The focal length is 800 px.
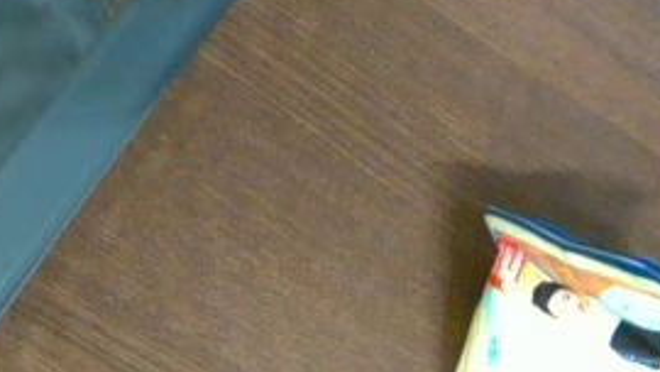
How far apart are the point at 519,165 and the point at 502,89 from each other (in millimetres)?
45

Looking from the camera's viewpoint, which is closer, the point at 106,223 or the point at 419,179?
the point at 106,223

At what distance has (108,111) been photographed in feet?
0.46

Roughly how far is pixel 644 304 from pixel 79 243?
29.4 cm

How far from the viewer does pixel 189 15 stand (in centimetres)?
14.8

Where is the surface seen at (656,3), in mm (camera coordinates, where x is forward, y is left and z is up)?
(513, -193, 110)

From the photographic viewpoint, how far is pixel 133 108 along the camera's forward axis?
0.14 meters

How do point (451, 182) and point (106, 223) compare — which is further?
point (451, 182)

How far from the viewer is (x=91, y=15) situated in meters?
0.38

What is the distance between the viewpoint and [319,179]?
446 millimetres

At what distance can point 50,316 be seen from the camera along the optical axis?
0.40 m

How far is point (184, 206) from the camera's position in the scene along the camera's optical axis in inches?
16.73

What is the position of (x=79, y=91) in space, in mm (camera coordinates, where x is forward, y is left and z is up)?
(140, 46, 17)

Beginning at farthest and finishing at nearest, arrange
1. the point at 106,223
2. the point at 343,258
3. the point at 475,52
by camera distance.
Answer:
the point at 475,52 → the point at 343,258 → the point at 106,223

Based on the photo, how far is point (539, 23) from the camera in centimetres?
49.2

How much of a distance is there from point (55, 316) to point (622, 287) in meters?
0.29

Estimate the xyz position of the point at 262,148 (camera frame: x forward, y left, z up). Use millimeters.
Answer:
(440, 38, 21)

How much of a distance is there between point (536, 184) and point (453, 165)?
5.0 centimetres

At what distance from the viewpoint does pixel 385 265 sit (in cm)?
45.0

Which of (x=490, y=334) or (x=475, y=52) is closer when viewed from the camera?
(x=490, y=334)

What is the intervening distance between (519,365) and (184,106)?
0.22m

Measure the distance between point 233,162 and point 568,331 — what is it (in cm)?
19.6

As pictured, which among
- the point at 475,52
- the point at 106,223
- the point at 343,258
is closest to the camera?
the point at 106,223
